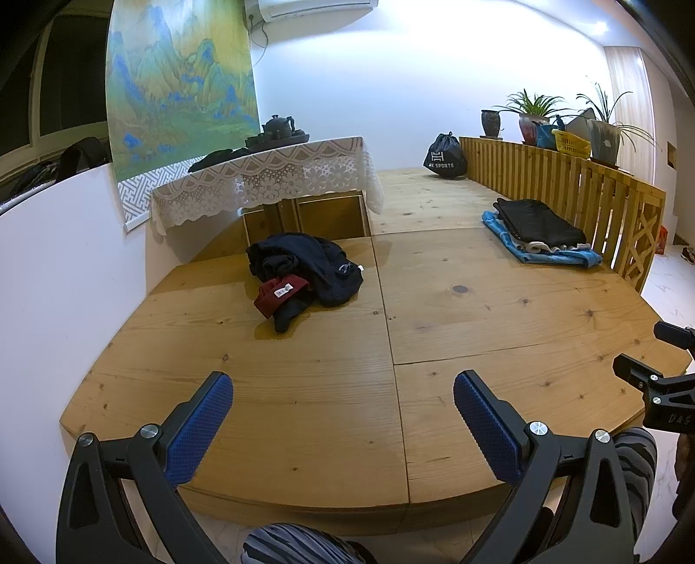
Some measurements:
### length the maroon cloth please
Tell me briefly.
close to 95 mm

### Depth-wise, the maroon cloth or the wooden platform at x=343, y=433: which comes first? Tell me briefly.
Should be the wooden platform.

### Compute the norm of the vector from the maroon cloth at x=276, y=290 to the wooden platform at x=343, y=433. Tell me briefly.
Somewhere around 270 mm.

